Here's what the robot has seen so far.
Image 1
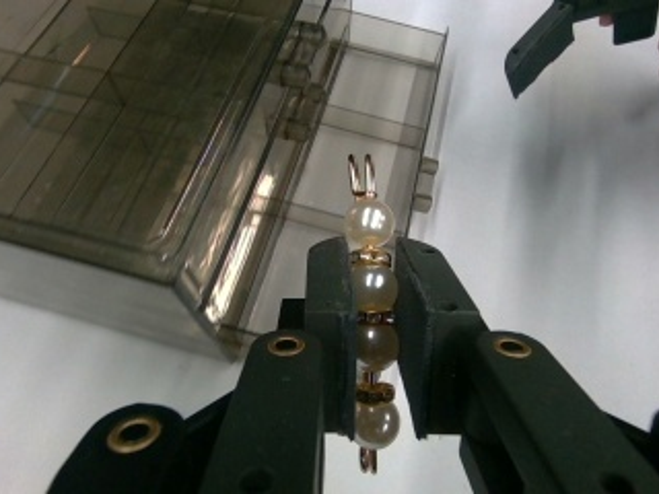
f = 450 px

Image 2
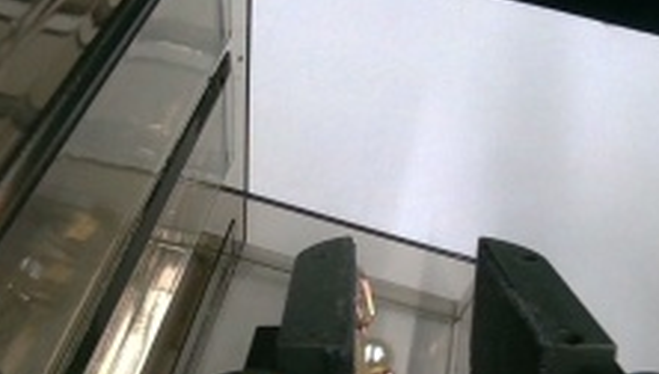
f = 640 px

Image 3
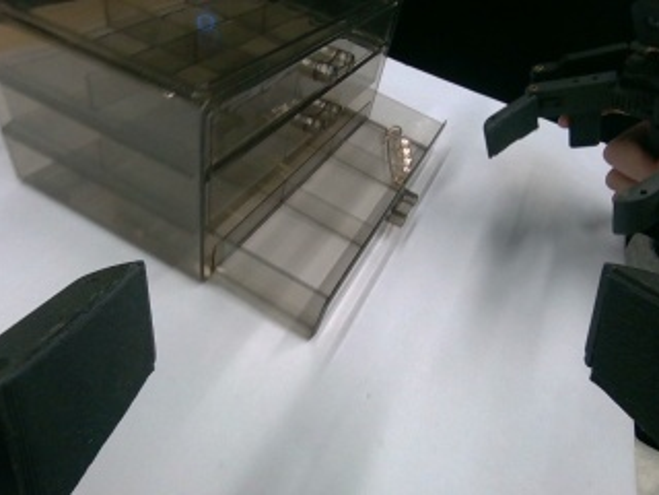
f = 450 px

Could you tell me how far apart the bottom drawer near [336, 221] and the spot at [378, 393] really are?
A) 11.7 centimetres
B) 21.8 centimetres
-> A)
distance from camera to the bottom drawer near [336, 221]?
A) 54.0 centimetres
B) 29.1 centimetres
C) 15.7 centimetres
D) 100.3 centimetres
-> B)
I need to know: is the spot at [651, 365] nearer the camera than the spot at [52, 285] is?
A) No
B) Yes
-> B)
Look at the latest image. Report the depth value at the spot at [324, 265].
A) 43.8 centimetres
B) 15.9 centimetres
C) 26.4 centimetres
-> C)
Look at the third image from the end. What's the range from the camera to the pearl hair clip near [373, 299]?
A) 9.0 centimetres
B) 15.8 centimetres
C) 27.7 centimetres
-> A)
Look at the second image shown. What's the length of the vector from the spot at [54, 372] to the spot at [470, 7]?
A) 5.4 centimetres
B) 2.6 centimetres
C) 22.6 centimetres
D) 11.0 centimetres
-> C)
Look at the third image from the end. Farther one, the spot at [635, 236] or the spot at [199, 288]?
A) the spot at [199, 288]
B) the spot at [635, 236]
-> B)
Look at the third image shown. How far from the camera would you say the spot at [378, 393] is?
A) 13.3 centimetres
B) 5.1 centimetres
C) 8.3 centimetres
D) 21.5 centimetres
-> D)
